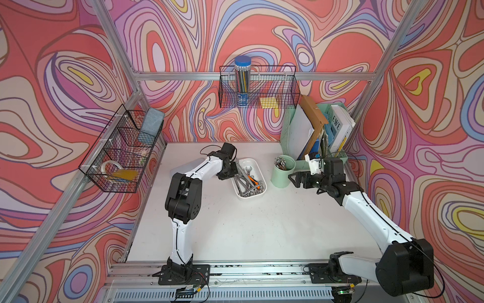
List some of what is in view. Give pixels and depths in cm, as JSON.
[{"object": "yellow cloth pad", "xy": [123, 174], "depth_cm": 68.1}, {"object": "orange brown folder", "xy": [318, 119], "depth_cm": 85.5}, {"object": "green plastic file organizer", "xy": [320, 130], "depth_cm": 94.3}, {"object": "black wire side basket", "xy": [124, 149], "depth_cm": 81.9}, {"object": "white book", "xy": [346, 123], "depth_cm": 94.6}, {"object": "grey blue sponge", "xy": [152, 125], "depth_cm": 82.7}]
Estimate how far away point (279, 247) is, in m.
0.823
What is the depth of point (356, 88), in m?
0.978
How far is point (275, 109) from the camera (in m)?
1.087
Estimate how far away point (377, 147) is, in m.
0.922
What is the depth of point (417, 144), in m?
0.706
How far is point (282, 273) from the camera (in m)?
0.763
